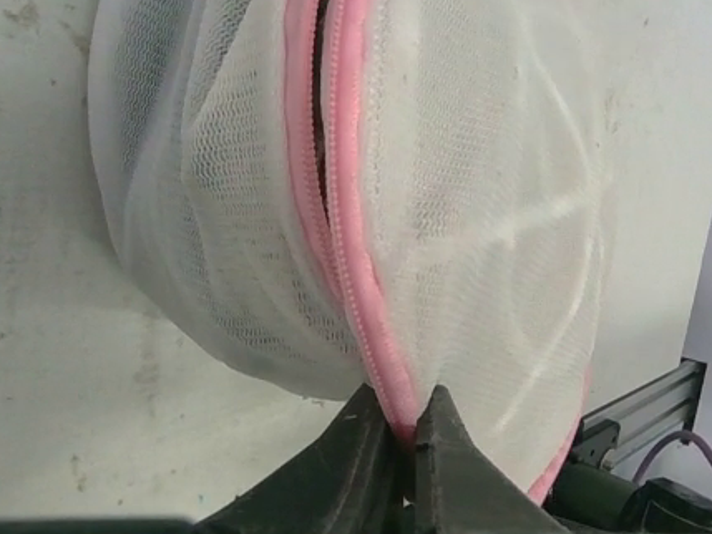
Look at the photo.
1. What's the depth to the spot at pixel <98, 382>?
The camera is 23.8 centimeters from the spot at pixel <98, 382>.
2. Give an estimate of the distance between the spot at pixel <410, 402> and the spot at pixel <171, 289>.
Around 9.0 centimeters.
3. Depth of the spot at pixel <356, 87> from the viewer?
Maybe 11.7 centimeters.
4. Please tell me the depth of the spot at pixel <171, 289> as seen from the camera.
Roughly 18.8 centimeters from the viewpoint.
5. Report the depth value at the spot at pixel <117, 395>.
Roughly 24.5 centimeters.
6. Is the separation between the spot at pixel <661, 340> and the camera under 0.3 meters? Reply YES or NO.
NO
